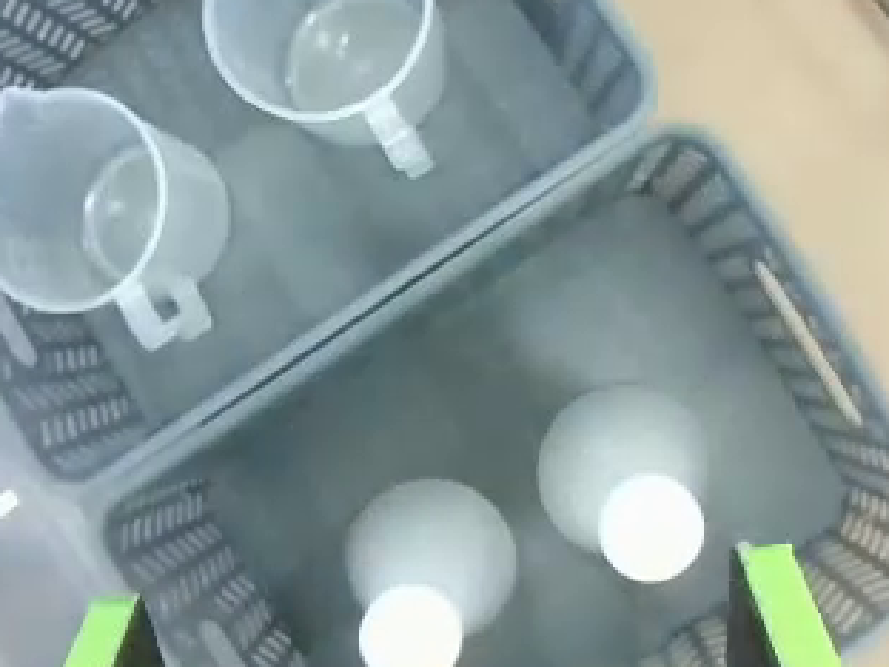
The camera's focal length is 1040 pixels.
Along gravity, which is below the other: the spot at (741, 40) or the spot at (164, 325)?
The spot at (741, 40).

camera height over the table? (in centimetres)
52.3 centimetres.

